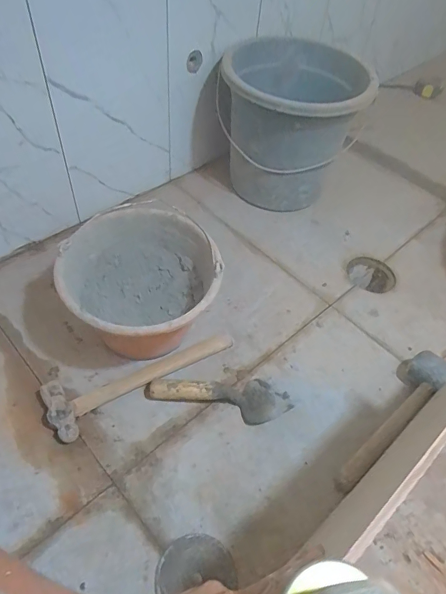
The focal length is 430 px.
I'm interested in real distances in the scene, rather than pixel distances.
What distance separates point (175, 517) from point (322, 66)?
0.983m

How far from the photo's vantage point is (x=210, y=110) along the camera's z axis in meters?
0.976

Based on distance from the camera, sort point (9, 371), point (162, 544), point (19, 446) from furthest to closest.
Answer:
point (9, 371), point (19, 446), point (162, 544)

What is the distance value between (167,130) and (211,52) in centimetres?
18.1

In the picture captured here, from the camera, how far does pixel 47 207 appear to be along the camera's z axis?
0.847 meters

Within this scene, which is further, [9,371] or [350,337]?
[350,337]

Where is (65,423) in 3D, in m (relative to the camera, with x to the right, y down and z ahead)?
(-0.230, 0.185, 0.626)

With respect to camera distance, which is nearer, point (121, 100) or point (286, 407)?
point (286, 407)

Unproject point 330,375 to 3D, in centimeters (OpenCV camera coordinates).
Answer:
(18.8, 13.7, 74.8)

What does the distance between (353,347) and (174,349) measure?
0.328 metres

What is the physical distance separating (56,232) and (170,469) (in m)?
0.549

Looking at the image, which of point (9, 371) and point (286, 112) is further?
point (286, 112)

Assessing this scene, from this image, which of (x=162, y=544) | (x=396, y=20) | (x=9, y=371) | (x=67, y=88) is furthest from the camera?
(x=396, y=20)

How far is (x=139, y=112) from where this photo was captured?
880mm

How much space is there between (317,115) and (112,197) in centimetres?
46.6

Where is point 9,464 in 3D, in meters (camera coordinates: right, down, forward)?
(-0.302, 0.238, 0.606)

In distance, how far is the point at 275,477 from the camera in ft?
2.047

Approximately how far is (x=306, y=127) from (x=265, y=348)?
0.421 metres

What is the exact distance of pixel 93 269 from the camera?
0.739m

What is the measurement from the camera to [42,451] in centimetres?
62.4

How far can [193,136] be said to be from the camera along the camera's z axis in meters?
1.011

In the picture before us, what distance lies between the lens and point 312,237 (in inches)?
38.21

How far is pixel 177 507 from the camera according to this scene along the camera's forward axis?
0.590 m
